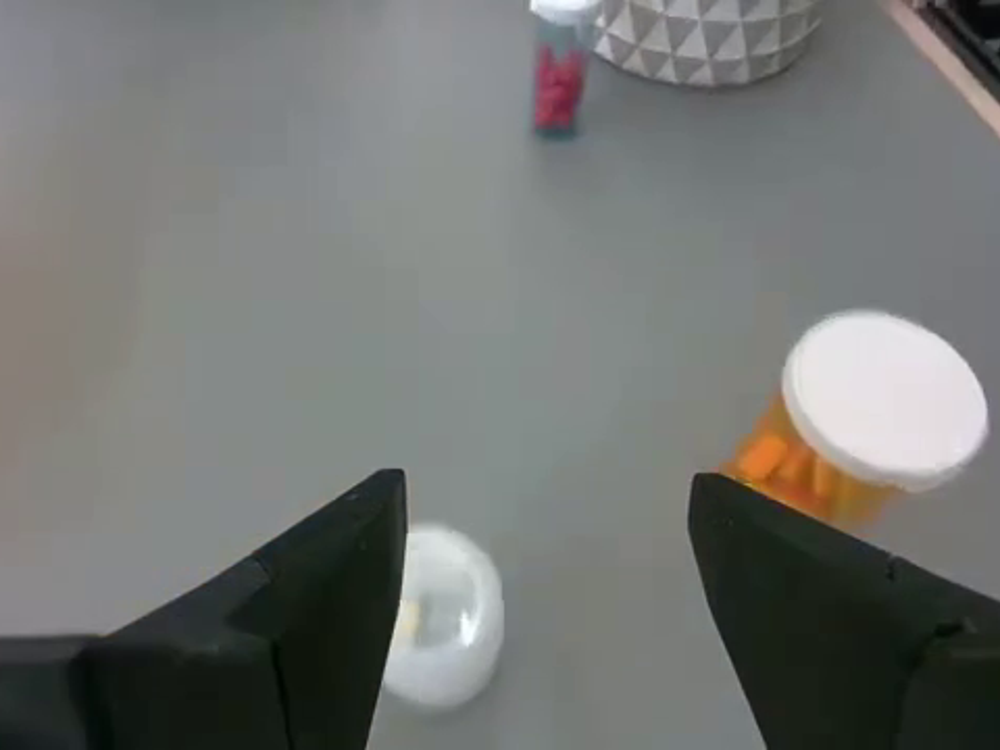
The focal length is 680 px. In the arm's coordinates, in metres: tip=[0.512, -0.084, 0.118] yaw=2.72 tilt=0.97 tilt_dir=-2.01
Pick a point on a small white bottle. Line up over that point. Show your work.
Small white bottle: pixel (440, 611)
Where the gripper would land: (525, 652)
Offset right in the image: about -0.020 m
Offset up in the image: about -0.007 m (as if seen from straight overhead; perspective puts the point's pixel above the landing spot)
Image right, in the arm's axes = (cos(yaw), sin(yaw)) = (cos(2.72), sin(2.72)) = (-0.912, 0.409)
Image up, in the arm's axes = (-sin(yaw), cos(yaw)) = (-0.409, -0.912)
Move = offset right * image right + offset up * image up = -0.020 * (-0.912, 0.409) + (-0.007) * (-0.409, -0.912) = (0.021, -0.002) m
Target = tip + move = (0.512, -0.084) + (0.021, -0.002) = (0.533, -0.086) m
Length of the move = sqrt(0.021^2 + (-0.002)^2) = 0.021 m
Lined up to begin with (within 0.02 m)? 0.021 >= 0.02, so no
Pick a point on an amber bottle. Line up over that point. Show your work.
Amber bottle: pixel (863, 426)
Where the gripper would land: (525, 652)
Offset right in the image: about 0.077 m
Offset up in the image: about 0.034 m
Image right, in the arm's axes = (cos(yaw), sin(yaw)) = (cos(2.72), sin(2.72)) = (-0.912, 0.409)
Image up, in the arm's axes = (-sin(yaw), cos(yaw)) = (-0.409, -0.912)
Move = offset right * image right + offset up * image up = 0.077 * (-0.912, 0.409) + 0.034 * (-0.409, -0.912) = (-0.084, 0.000) m
Target = tip + move = (0.512, -0.084) + (-0.084, 0.000) = (0.428, -0.084) m
Length of the move = sqrt((-0.084)^2 + 0.000^2) = 0.084 m
Lined up to begin with (within 0.02 m)? 0.084 >= 0.02, so no
